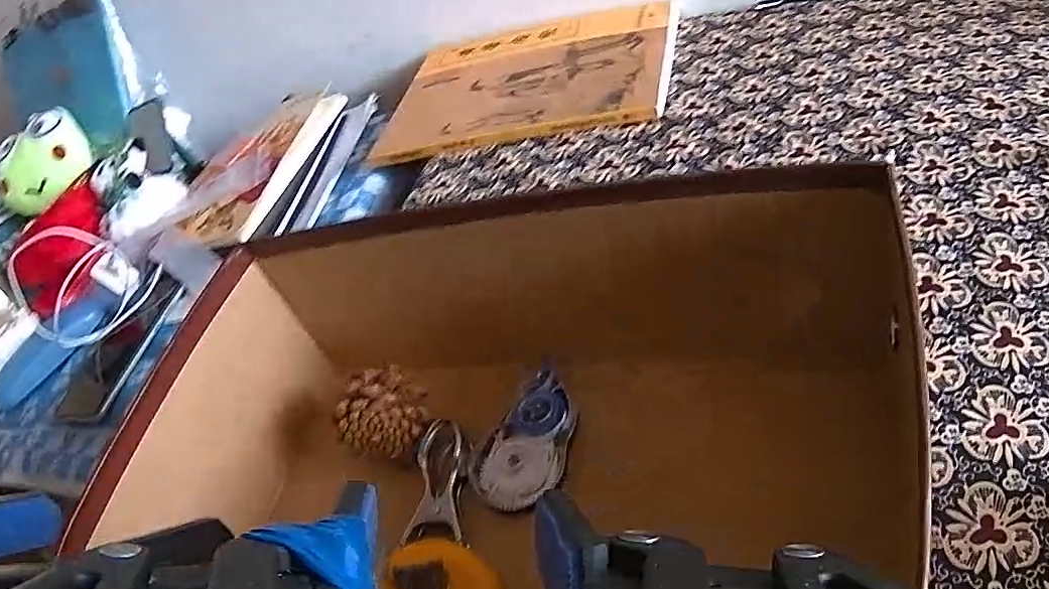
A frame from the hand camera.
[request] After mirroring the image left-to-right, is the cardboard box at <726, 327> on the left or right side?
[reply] Left.
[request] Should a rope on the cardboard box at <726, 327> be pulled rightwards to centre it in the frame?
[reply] No.
